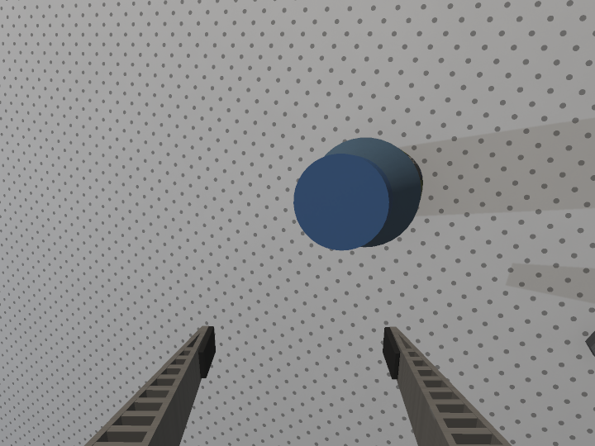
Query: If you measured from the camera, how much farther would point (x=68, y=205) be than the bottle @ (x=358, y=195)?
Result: 239 mm
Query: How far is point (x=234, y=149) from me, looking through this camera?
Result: 283 mm
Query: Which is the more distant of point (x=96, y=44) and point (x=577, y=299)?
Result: point (x=96, y=44)
